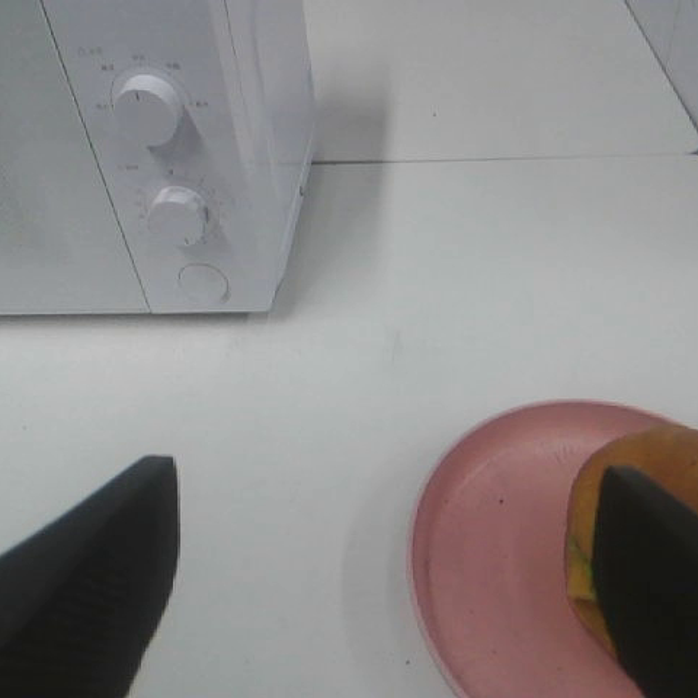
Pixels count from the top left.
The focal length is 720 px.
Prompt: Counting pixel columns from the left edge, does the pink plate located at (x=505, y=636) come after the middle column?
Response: Yes

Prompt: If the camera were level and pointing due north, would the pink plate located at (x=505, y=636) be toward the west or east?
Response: East

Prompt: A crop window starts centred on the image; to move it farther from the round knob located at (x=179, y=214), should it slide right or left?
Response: Right

